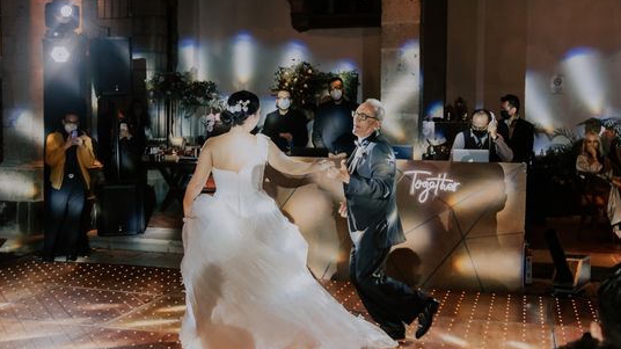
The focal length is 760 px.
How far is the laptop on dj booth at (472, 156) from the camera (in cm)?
787.9
